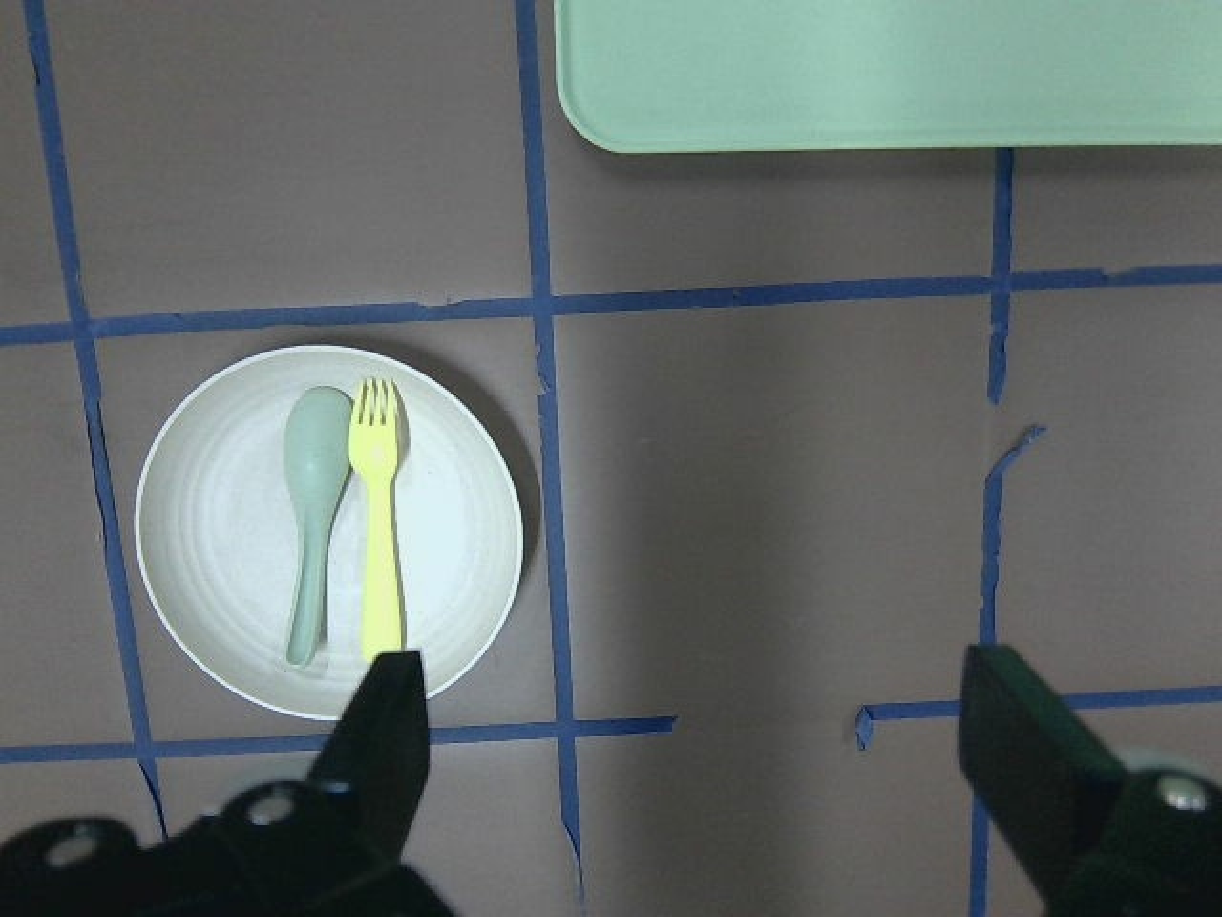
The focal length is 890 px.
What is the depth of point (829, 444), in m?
0.482
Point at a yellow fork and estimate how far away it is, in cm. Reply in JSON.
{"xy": [375, 411], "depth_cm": 46.5}
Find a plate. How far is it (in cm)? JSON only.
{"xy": [214, 511], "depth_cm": 48.2}
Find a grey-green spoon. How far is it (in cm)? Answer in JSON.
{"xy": [316, 434], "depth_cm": 46.6}
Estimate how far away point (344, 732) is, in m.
0.118
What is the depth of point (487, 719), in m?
0.509
